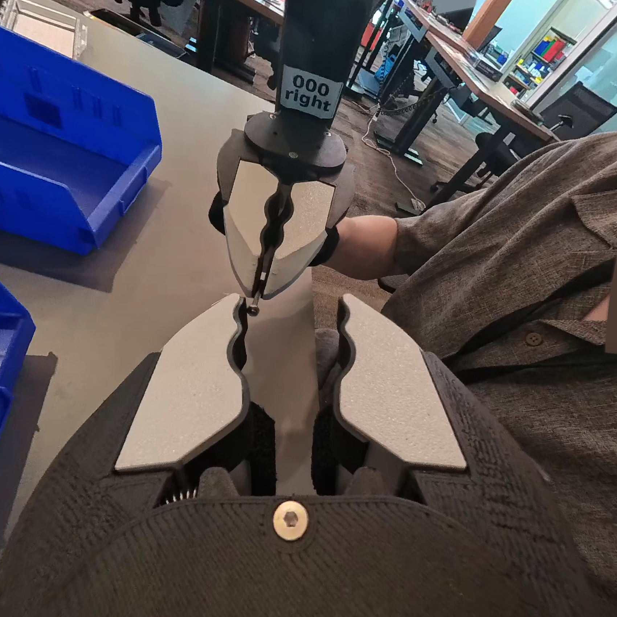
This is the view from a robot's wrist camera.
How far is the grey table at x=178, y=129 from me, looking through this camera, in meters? 0.53 metres
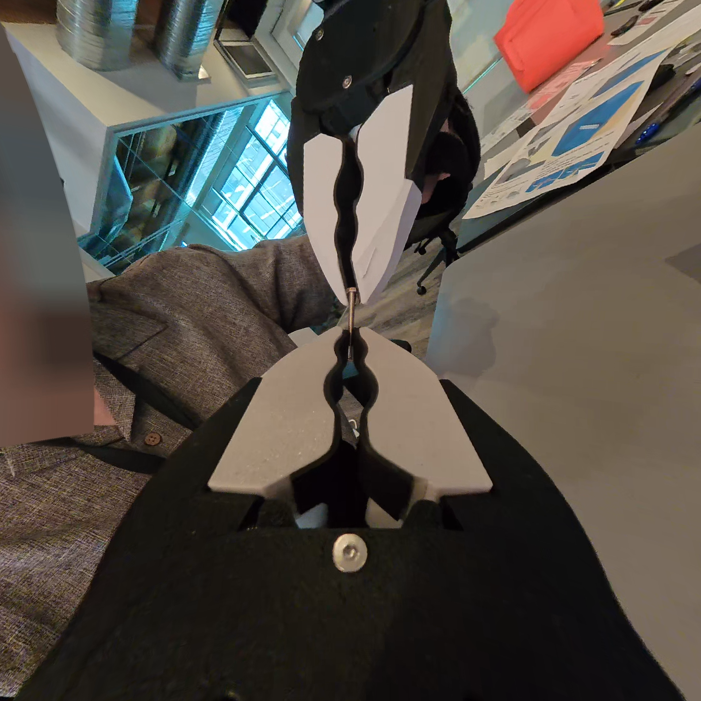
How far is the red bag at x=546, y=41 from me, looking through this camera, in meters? 1.16 metres
